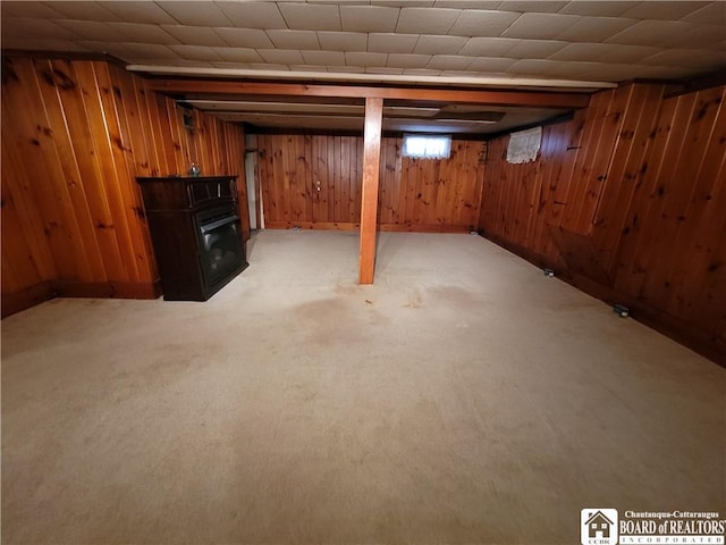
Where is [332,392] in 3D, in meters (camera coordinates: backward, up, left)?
(-1.67, -0.68, 0.17)

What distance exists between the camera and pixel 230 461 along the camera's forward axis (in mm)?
1248

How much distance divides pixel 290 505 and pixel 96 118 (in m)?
3.11

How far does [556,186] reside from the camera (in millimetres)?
3695

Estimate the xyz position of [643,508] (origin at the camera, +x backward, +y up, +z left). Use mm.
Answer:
(-1118, -901, -1075)

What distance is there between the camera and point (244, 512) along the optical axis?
106 cm

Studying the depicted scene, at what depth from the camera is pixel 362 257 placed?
323 centimetres

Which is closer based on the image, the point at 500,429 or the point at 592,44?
the point at 500,429

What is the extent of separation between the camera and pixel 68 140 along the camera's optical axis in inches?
94.5

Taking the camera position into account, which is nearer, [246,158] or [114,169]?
[114,169]

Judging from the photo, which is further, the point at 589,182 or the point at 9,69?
the point at 589,182

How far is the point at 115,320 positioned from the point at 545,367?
3.25m

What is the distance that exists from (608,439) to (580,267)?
2.46 meters

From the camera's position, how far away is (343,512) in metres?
1.07

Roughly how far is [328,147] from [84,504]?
5688 mm

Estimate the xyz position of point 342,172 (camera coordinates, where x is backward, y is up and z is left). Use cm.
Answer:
(-583, 200, 42)

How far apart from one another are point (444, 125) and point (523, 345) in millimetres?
3740

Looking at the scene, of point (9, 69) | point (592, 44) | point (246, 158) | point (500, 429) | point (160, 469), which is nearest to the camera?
point (160, 469)

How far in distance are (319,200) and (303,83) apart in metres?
3.17

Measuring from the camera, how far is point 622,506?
3.67ft

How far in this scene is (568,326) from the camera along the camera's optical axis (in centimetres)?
246

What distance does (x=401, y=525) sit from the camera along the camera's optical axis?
104cm

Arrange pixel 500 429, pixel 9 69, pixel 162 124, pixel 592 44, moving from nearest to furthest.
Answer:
pixel 500 429 → pixel 592 44 → pixel 9 69 → pixel 162 124
